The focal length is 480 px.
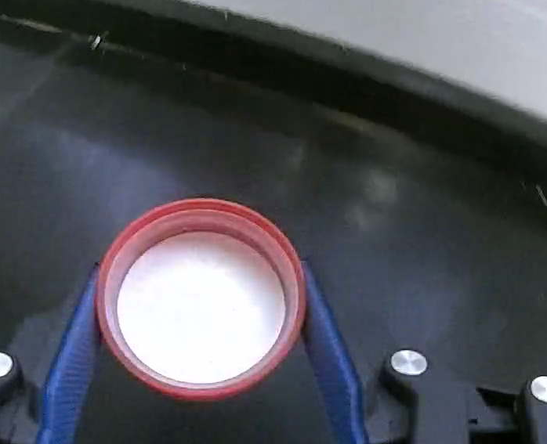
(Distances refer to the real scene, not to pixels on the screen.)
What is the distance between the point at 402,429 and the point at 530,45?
215 millimetres

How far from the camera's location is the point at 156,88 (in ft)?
0.92

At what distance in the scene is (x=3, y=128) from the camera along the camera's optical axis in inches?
10.14

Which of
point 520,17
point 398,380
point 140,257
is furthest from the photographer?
point 520,17

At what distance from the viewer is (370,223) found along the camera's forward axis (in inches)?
9.72

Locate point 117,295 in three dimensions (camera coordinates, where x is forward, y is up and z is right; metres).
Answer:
(0.105, -0.017, -0.035)

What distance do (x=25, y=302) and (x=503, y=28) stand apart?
0.899ft

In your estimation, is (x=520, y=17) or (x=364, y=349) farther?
(x=520, y=17)

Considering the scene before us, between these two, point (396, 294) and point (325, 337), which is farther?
point (396, 294)

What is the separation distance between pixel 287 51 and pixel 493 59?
0.378 ft

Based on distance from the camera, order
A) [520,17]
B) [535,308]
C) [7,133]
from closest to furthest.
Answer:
[520,17] → [535,308] → [7,133]

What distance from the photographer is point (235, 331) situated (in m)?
0.11

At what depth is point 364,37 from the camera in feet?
0.81

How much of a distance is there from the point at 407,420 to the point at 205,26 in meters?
0.25

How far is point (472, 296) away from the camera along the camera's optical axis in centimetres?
23.1

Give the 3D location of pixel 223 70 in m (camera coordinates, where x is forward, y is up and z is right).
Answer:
(0.285, 0.094, -0.030)

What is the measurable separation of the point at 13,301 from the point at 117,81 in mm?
153

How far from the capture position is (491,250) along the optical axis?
24.4 centimetres

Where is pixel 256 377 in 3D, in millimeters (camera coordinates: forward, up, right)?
(99, -34, -3)

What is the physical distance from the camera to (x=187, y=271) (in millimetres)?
112

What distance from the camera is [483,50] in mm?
225

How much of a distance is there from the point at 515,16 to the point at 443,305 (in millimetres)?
146

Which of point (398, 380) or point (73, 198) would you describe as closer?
point (398, 380)
